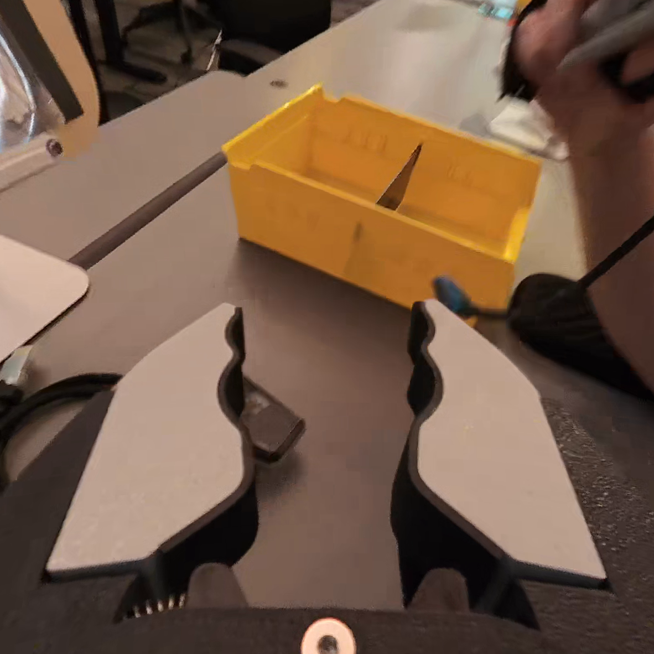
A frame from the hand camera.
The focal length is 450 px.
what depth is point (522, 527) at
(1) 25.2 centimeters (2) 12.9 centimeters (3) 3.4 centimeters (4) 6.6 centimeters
4
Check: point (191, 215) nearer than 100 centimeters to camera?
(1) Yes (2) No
1
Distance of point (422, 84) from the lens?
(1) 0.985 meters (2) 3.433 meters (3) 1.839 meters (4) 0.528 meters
1
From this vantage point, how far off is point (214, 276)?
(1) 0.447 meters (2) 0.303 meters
1
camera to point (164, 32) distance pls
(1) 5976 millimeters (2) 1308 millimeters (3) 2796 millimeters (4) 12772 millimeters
3
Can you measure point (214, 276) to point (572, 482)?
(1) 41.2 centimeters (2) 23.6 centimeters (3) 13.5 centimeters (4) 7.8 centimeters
1
